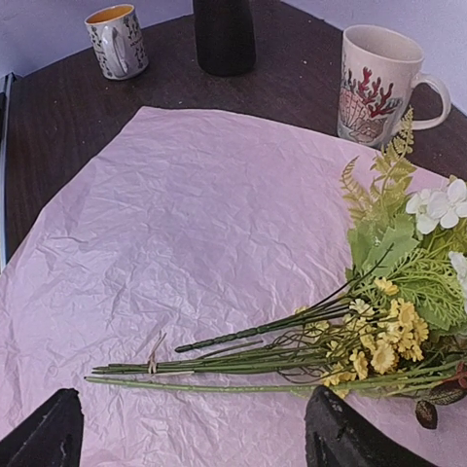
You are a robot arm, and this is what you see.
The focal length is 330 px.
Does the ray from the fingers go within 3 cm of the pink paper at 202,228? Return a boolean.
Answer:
False
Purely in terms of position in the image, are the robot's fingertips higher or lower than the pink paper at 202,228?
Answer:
Lower
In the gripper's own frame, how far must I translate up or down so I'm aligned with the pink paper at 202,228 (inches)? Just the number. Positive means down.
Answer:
1.7
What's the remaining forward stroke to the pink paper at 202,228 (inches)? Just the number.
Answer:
9.6
